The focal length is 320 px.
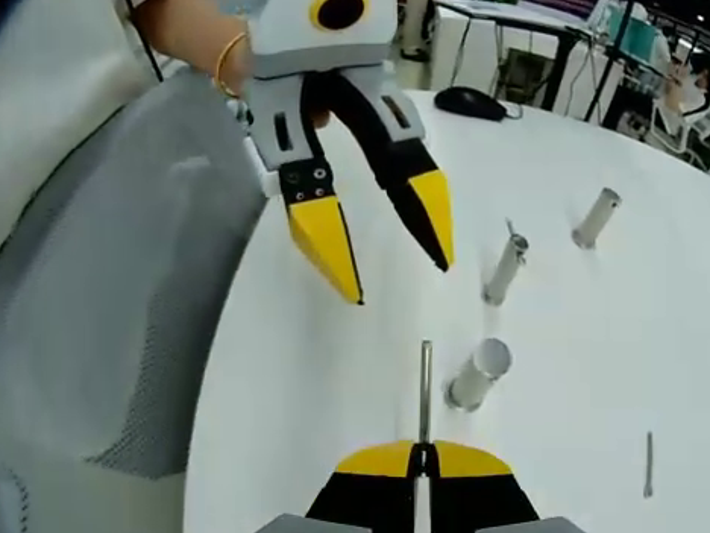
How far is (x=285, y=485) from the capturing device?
6.12 inches

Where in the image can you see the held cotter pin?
(425, 387)

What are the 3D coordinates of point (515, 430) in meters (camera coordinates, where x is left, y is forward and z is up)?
(-0.097, 0.163, -0.102)

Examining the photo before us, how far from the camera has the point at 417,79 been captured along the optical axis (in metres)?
2.54

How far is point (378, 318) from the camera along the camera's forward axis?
222mm

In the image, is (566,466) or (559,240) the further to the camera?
(559,240)

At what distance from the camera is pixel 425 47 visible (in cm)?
293.9

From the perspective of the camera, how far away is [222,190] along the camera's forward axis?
0.955ft

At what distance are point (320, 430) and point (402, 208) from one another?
136 mm

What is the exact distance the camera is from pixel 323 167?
141 millimetres

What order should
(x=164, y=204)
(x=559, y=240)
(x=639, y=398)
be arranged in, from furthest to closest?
(x=559, y=240)
(x=164, y=204)
(x=639, y=398)

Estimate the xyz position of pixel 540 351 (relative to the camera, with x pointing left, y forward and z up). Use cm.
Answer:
(-13.0, 19.5, -5.9)

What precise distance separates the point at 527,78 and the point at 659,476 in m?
2.54

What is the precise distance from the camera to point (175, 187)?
246 mm

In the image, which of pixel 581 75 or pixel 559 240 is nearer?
pixel 559 240

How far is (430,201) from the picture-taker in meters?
0.14

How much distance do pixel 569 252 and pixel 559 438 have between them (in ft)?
0.57

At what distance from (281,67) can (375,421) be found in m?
0.20
